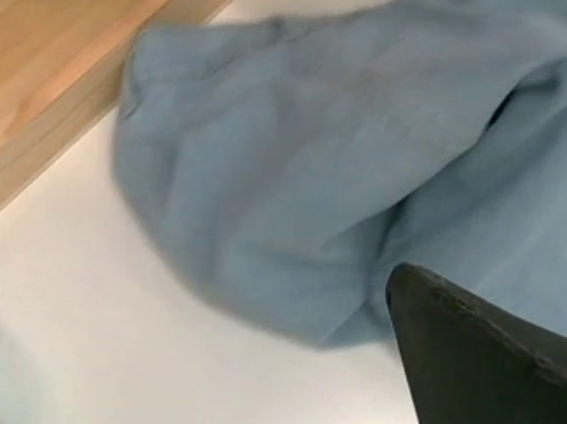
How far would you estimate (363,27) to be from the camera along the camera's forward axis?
429 millimetres

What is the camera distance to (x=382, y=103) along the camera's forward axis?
32.6 centimetres

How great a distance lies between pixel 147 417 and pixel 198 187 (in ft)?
0.44

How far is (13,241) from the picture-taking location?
434 mm

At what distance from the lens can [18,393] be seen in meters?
0.39

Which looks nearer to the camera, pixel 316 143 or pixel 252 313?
pixel 316 143

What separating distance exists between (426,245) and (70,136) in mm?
253

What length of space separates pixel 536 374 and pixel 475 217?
0.845 feet

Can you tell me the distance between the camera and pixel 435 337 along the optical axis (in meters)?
0.13

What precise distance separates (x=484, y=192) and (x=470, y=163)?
0.054ft

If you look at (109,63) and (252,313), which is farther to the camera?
(109,63)

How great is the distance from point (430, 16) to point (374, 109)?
0.360 ft

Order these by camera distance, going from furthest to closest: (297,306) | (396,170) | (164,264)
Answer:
(164,264)
(297,306)
(396,170)

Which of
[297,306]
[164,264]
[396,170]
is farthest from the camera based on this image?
[164,264]

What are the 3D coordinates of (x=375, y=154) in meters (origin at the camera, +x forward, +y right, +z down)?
(0.328, 0.043, -0.027)

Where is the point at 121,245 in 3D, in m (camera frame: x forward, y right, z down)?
(0.432, -0.105, 0.021)

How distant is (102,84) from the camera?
0.46 m

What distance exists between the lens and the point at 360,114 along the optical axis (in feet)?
1.08

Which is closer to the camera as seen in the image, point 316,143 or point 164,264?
point 316,143

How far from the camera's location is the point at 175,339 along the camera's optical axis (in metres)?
0.40

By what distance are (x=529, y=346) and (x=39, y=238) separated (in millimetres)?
387

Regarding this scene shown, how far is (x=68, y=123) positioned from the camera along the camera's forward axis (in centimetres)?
45.2

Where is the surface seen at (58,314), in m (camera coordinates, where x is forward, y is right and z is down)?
(0.410, -0.139, 0.064)
